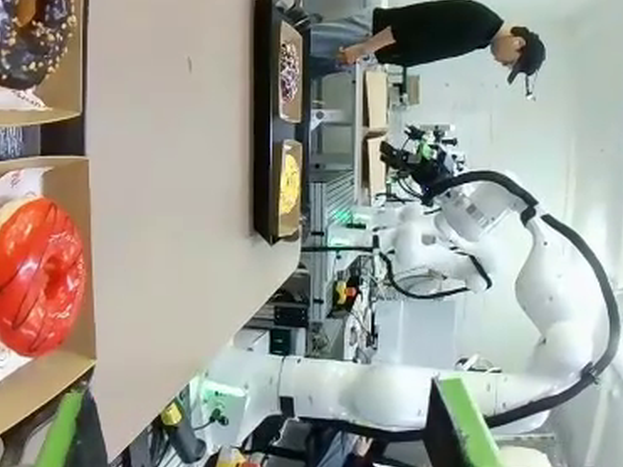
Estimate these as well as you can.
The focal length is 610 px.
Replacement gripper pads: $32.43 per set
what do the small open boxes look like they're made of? brown cardboard
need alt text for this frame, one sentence Sideways wrist-camera view of boxed donuts on a table, with a white robot arm and a person in a black cap in the background.
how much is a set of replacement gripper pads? $32.43
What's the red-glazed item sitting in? The red-glazed donut is sitting in an open cardboard box.
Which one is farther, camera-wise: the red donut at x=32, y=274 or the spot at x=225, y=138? the spot at x=225, y=138
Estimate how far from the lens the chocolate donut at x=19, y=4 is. 11.1 in
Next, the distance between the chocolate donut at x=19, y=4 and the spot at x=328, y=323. 107.9 in
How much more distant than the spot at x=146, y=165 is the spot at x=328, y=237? 85.6 in
